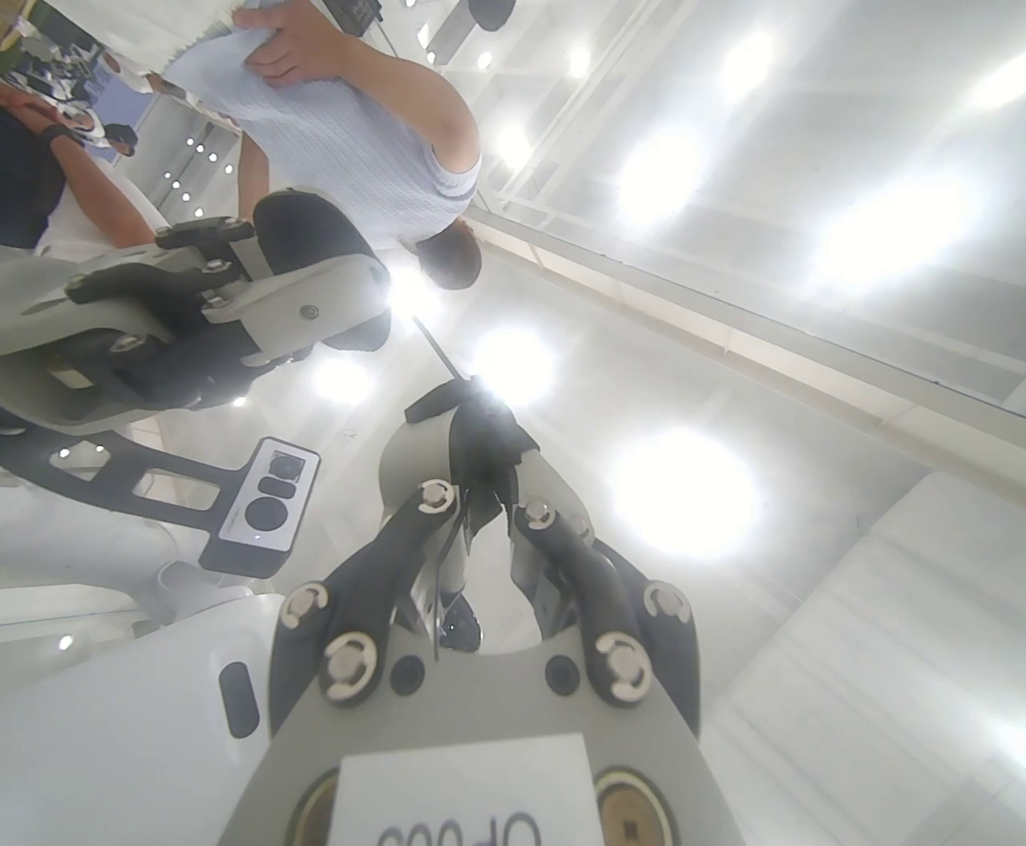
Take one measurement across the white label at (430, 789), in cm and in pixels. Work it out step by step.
Physical size ≈ 3.5 cm
Endpoints: (337, 789), (593, 789)
Size in the image = 593 − 337 = 256 px
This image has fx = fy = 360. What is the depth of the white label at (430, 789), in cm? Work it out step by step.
Distance = focal length × physical size / size in the image = 360 × 3.5 / 256 = 4.9 cm
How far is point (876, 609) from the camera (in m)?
3.608
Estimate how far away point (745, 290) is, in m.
4.197
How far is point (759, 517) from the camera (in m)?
4.372
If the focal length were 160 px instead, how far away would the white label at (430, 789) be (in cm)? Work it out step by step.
Distance = focal length × physical size / size in the image = 160 × 3.5 / 256 = 2.2 cm
